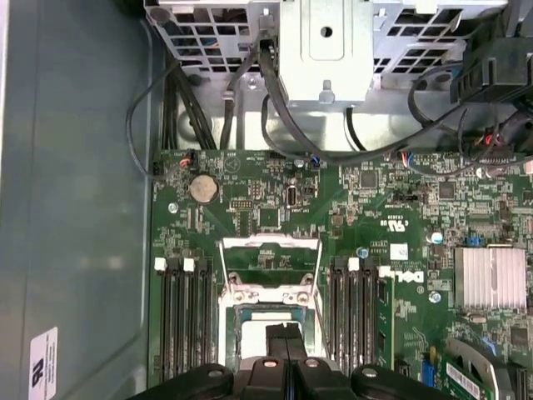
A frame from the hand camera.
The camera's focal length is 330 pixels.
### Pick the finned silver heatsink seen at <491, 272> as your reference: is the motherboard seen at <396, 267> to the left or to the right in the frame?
left

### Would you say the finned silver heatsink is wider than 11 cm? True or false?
false

